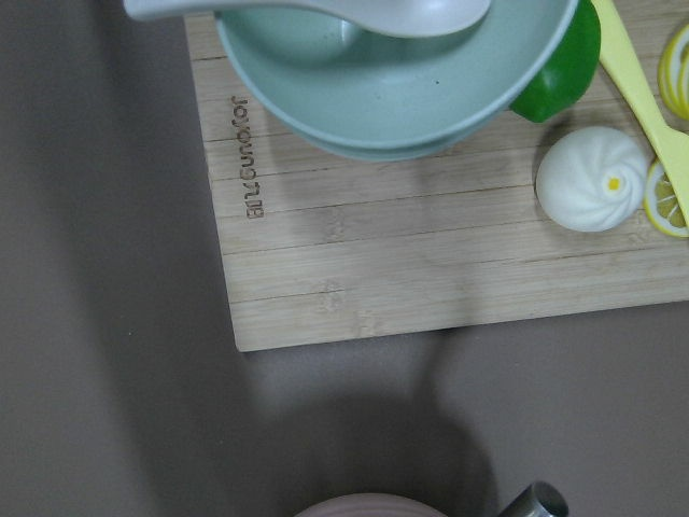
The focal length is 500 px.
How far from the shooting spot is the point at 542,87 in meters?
0.249

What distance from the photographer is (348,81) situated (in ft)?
0.759

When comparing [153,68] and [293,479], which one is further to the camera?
[293,479]

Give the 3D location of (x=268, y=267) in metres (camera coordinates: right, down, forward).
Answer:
(-0.048, 0.007, 0.306)

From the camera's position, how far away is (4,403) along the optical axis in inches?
13.03

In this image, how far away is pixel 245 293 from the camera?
309 millimetres

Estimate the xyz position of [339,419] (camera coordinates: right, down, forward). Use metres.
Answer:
(-0.004, 0.112, 0.343)

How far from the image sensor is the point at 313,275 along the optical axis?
0.308 metres

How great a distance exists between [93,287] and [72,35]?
15.1 cm

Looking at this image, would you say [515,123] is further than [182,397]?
No

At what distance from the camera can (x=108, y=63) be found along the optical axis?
292mm

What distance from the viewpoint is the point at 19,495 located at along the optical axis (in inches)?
13.56

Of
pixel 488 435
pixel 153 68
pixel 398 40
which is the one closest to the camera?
pixel 398 40

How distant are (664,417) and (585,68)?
256 mm

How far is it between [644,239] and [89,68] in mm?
354

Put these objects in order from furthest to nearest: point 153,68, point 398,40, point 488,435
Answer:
1. point 488,435
2. point 153,68
3. point 398,40

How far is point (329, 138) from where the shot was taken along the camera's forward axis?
0.182 meters

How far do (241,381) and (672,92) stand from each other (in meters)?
0.319

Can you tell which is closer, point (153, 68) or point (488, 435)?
point (153, 68)

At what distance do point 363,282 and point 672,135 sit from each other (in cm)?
20.2

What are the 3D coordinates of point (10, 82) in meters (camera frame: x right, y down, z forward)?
(-0.198, -0.103, 0.292)

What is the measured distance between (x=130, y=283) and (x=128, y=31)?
15.1 centimetres

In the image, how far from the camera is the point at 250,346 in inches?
12.47
